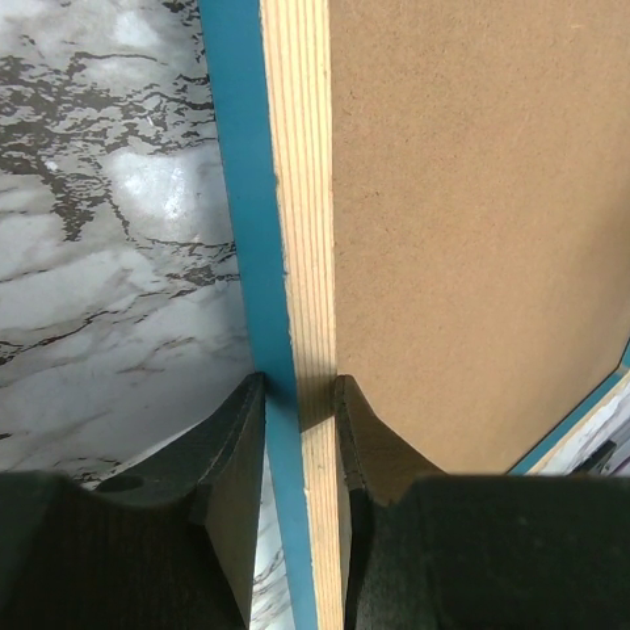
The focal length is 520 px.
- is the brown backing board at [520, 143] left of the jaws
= no
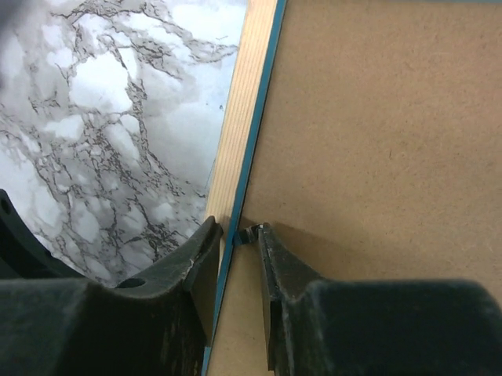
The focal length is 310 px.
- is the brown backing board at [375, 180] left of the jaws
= no
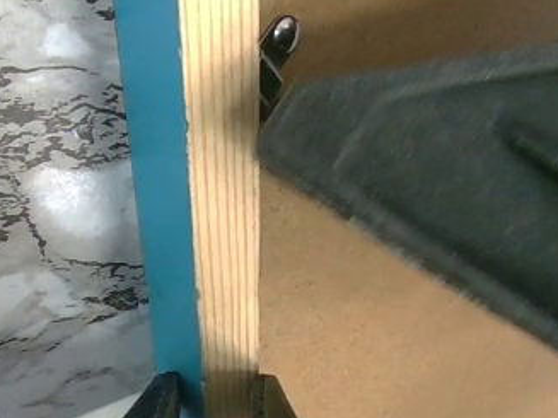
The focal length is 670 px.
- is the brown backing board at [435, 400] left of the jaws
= no
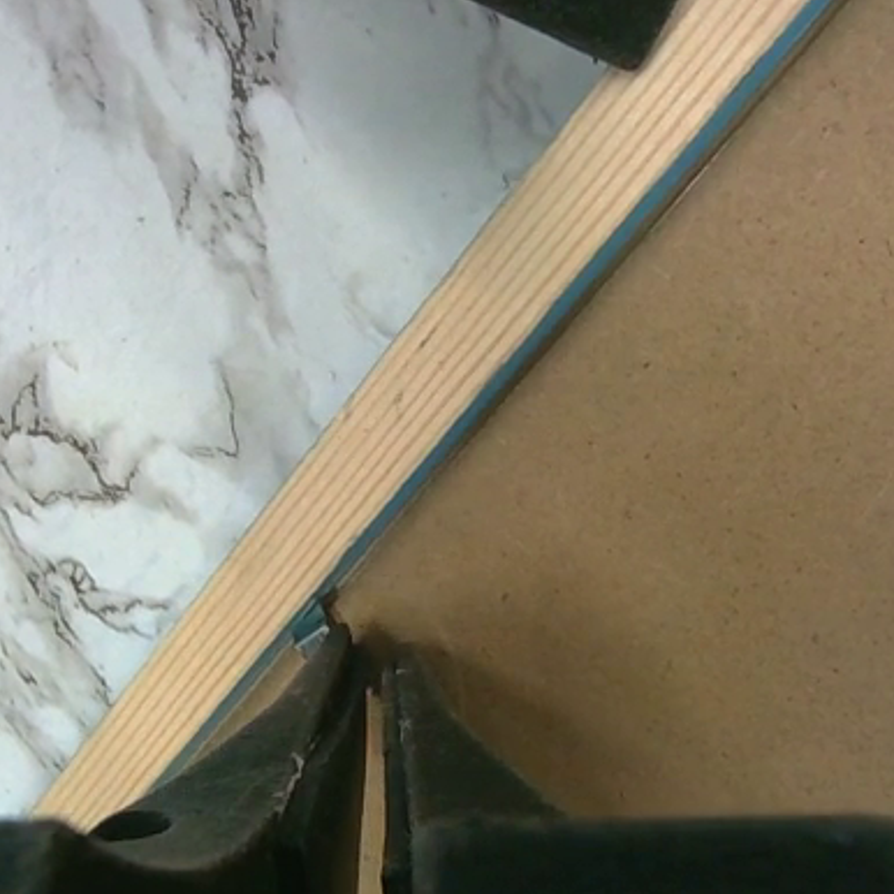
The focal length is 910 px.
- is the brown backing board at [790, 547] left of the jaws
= no
